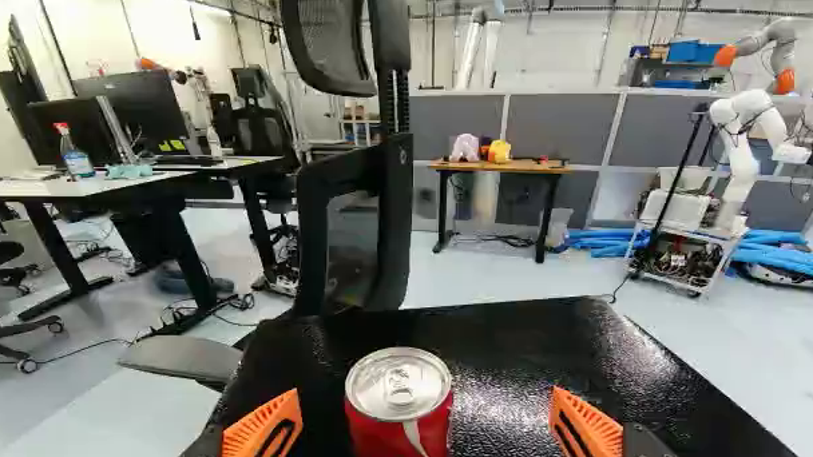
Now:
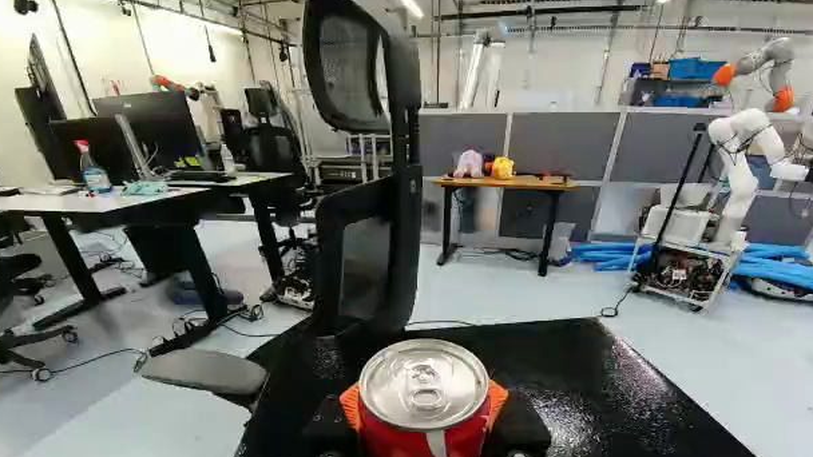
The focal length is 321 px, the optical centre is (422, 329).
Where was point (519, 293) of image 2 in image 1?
[516, 279]
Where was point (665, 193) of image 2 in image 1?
[665, 176]
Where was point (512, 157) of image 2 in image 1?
[510, 140]
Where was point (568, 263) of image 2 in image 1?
[566, 250]
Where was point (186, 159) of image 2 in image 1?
[171, 143]
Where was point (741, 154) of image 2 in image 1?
[743, 136]
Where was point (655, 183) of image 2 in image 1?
[655, 167]
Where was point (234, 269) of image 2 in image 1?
[226, 258]
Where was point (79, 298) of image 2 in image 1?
[65, 288]
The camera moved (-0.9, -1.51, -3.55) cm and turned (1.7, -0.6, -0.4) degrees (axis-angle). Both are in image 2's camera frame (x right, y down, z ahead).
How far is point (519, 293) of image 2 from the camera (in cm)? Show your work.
Match in image 1: (516, 279)
Lens distortion: small
Corrected for the turn = (516, 279) rotated by (-1.7, 0.6, 0.4) degrees = (520, 289)
Disparity in y = 289 - 293 = -4 px, too small to triangulate
Estimated depth ≈ 243.5 cm
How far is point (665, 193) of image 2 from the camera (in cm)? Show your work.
Match in image 1: (665, 176)
Lens distortion: small
Corrected for the turn = (665, 176) rotated by (-1.7, 0.6, 0.4) degrees = (668, 188)
Disparity in y = 188 - 193 = -5 px, too small to triangulate
Estimated depth ≈ 209.7 cm
